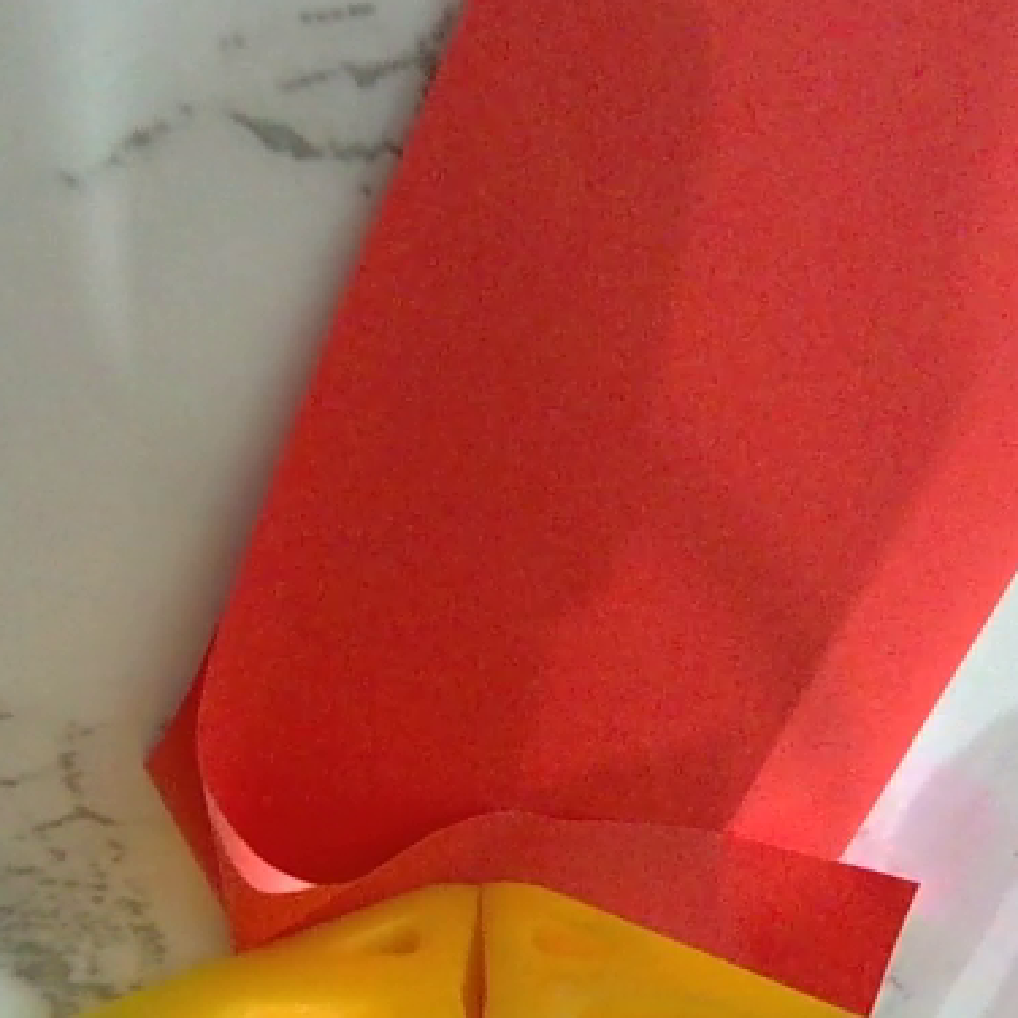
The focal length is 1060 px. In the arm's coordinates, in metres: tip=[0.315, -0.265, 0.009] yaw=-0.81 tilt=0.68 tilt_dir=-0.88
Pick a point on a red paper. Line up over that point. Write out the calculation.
Red paper: at (767, 285)
Spot straight below the gripper: (475, 937)
Offset right in the picture ≈ 0.026 m
Offset up in the picture ≈ 0.054 m
Picture right, in the arm's axes = (cos(yaw), sin(yaw)) = (cos(-0.81), sin(-0.81)) = (0.689, -0.724)
Picture up, in the arm's axes = (-sin(yaw), cos(yaw)) = (0.724, 0.689)
Move = offset right × picture right + offset up × picture up = 0.026 × (0.689, -0.724) + 0.054 × (0.724, 0.689) = (0.057, 0.018) m
Goal = tip + move = (0.315, -0.265) + (0.057, 0.018) = (0.372, -0.247) m
Distance to move = √(0.057² + 0.018²) = 0.060 m
Lined up already (within 0.02 m)? 0.060 ≥ 0.02, so no
